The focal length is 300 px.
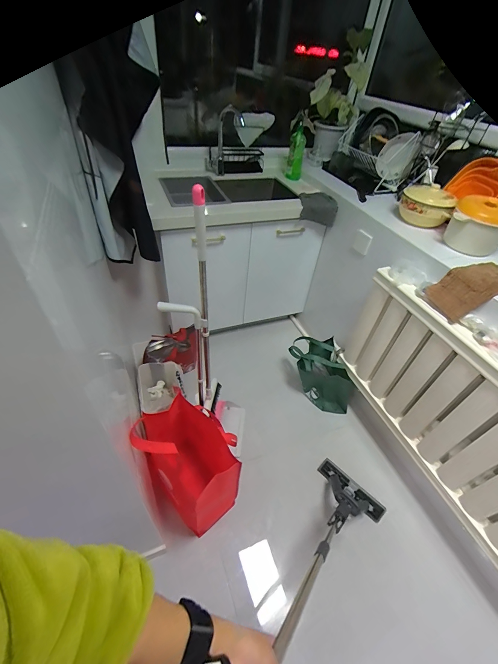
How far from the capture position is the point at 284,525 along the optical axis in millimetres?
1137

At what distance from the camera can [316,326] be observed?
6.226ft

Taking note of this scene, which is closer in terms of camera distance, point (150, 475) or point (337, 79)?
point (150, 475)

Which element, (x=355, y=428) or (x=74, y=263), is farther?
(x=355, y=428)

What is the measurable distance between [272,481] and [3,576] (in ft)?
3.89

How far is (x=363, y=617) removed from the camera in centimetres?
101.3

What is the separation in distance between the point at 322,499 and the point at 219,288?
41.64 inches

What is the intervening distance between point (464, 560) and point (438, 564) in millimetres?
109

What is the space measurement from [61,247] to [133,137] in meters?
0.47

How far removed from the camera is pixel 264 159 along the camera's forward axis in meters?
1.51

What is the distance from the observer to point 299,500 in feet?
3.94

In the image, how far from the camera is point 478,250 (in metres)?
1.01

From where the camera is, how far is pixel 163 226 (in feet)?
3.80

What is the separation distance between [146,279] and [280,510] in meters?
1.14

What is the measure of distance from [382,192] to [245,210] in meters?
0.68

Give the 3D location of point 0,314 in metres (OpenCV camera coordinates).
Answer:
(-0.265, -0.019, 0.316)

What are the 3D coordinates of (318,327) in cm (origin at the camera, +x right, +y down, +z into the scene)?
(44.2, -3.0, 189.3)

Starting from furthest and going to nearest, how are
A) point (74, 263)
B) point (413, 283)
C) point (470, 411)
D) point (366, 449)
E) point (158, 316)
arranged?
point (158, 316) > point (366, 449) > point (74, 263) > point (413, 283) > point (470, 411)

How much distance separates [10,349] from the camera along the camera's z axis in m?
0.35

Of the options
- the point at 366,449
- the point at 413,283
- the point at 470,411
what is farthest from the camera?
the point at 366,449

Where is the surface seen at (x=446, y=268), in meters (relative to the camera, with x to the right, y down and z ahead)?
(0.652, -0.210, 0.977)

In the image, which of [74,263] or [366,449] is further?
[366,449]

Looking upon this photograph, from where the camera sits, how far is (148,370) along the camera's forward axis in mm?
1270
